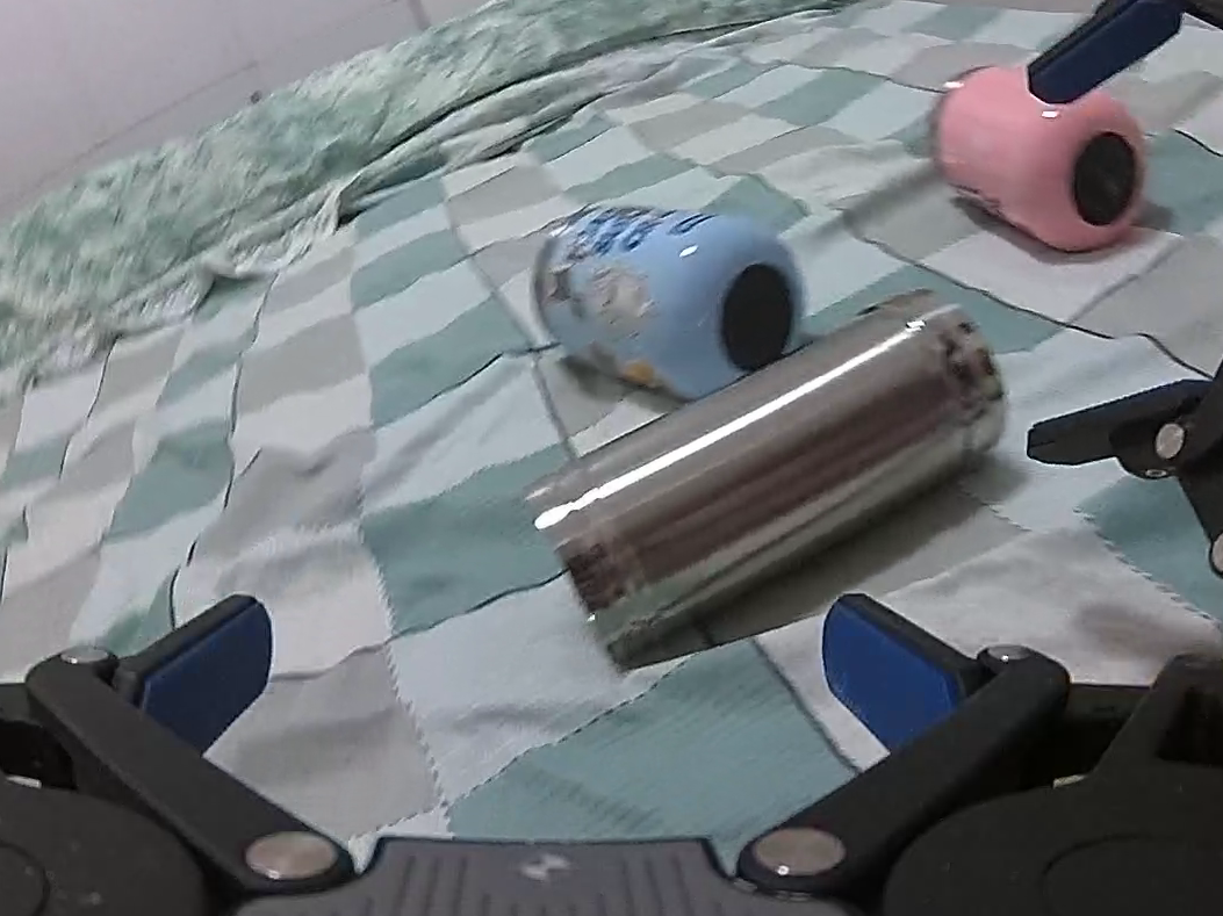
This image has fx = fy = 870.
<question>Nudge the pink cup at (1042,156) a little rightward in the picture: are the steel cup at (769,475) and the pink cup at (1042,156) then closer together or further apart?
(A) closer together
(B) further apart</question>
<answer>(B)</answer>
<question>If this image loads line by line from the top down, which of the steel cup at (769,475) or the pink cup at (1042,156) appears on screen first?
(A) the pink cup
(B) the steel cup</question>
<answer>(A)</answer>
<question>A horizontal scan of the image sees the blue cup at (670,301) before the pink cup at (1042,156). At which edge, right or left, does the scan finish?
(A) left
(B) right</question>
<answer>(B)</answer>
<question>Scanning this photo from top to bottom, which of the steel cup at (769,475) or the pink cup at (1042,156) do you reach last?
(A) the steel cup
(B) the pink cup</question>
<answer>(A)</answer>
